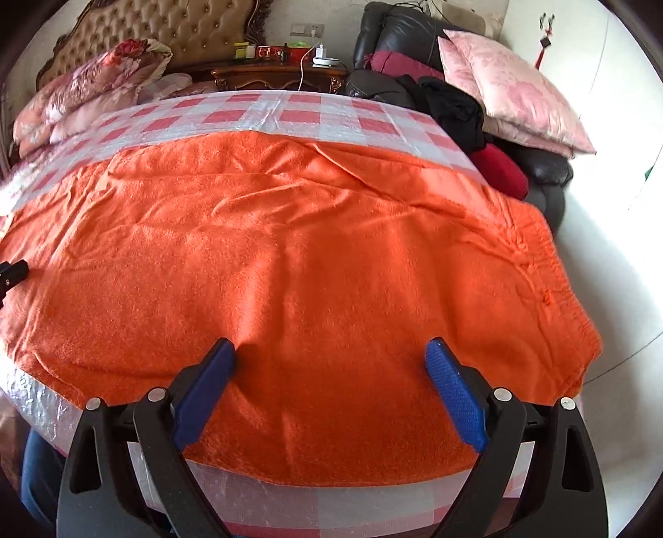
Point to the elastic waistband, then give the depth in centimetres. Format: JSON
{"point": [543, 286], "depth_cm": 14.0}
